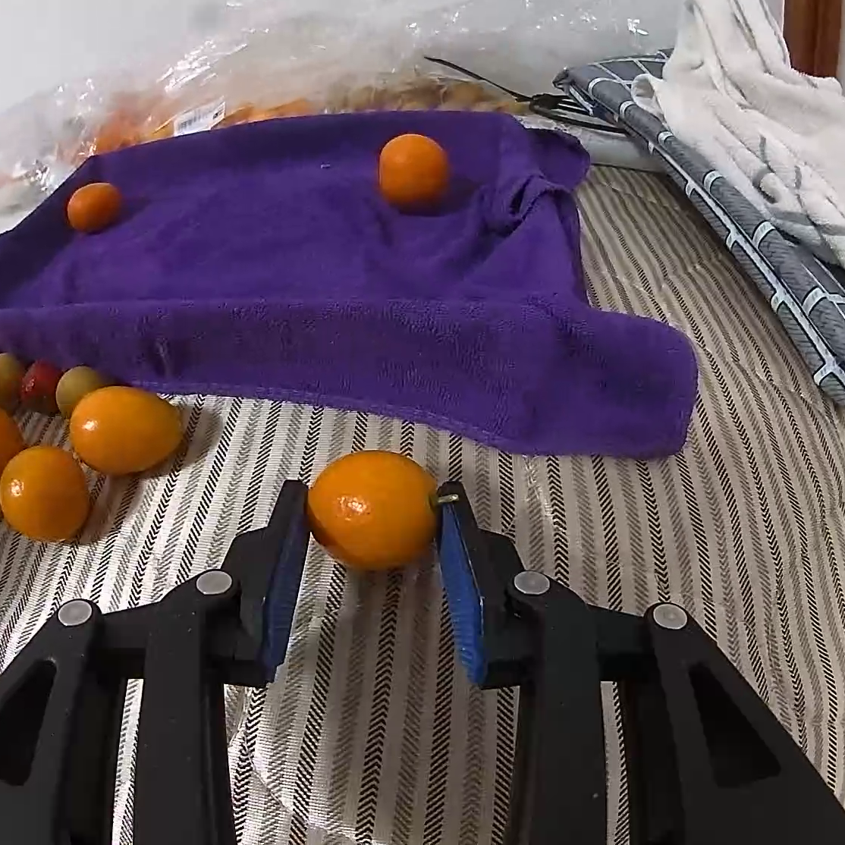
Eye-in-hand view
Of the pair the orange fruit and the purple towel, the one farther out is the purple towel.
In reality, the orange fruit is 2.9 cm wide.
